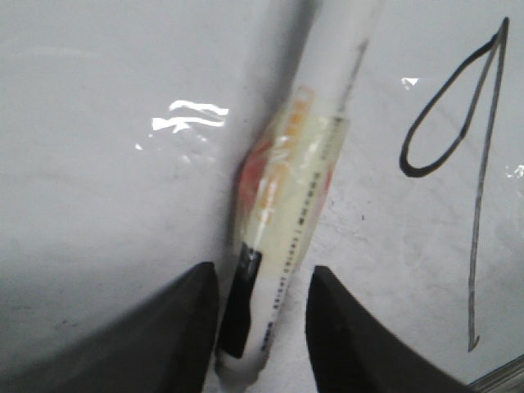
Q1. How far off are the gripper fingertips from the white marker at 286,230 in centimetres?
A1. The gap is 2.4cm.

